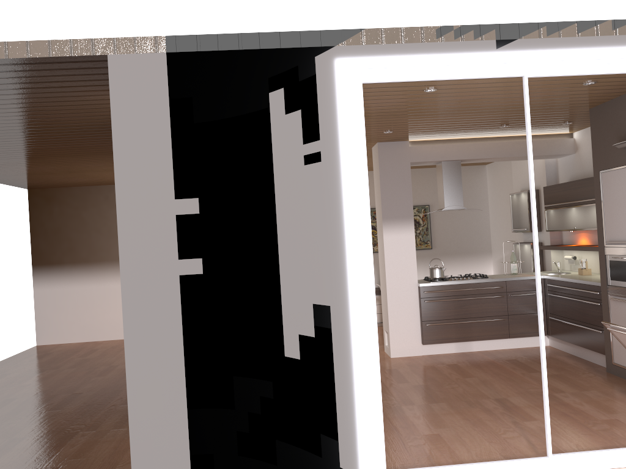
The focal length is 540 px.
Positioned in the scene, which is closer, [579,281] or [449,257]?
[579,281]

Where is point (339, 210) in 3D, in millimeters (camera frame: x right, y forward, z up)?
(161, 3276, 146)

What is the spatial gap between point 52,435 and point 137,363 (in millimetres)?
2107

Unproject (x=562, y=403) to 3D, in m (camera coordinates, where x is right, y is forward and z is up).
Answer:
(2.14, 4.65, -1.45)

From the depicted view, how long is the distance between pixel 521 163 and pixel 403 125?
3.18 meters

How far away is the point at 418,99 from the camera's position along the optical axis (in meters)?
4.72

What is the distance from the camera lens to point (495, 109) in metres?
5.29

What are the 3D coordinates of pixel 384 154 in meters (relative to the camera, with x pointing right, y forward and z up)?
(0.89, 6.79, 1.00)

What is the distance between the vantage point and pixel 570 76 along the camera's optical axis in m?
4.29

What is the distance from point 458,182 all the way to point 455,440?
375 cm

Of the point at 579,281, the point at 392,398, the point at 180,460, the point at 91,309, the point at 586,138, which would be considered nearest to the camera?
the point at 180,460

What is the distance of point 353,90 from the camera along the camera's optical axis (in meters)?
3.32

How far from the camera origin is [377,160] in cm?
686

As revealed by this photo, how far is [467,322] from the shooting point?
22.0 ft

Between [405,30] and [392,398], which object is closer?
[405,30]

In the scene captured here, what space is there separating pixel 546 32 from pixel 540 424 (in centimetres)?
286

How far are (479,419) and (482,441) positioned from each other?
472 millimetres

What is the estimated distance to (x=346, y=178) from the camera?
3.28 metres

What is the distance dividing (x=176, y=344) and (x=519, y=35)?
2817 mm

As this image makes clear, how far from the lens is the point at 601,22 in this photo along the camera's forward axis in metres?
3.40

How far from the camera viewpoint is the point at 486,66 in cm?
337

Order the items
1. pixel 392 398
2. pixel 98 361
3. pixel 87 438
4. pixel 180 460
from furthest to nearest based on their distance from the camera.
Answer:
pixel 98 361 → pixel 392 398 → pixel 87 438 → pixel 180 460

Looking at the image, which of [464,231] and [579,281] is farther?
[464,231]
